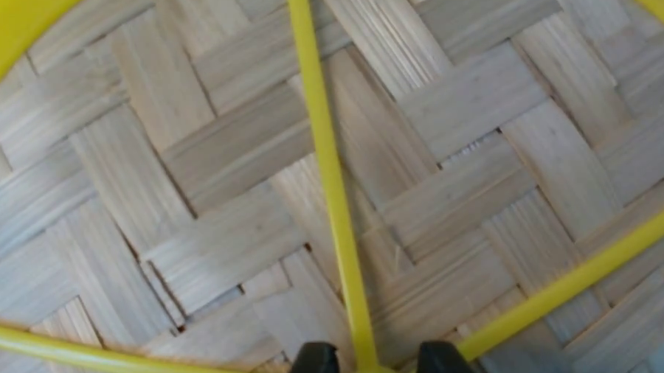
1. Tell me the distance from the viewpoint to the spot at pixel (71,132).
14.4 centimeters
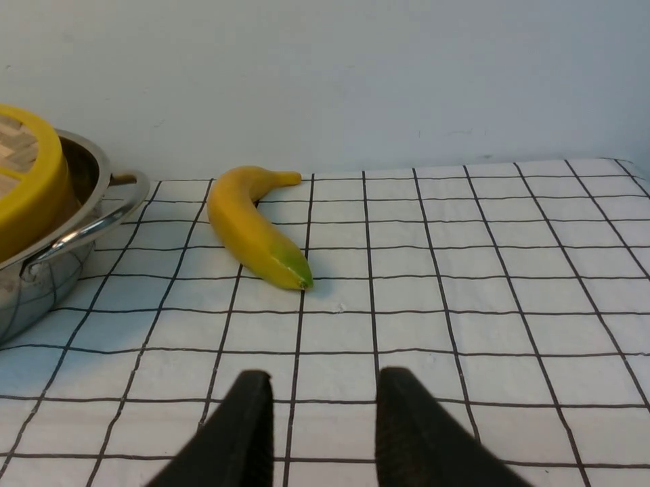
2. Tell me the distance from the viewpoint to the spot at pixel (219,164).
58.1 centimeters
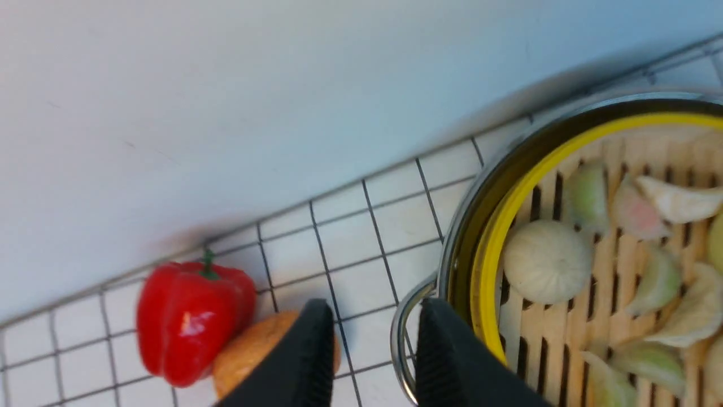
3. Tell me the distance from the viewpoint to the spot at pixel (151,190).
29.3 centimeters
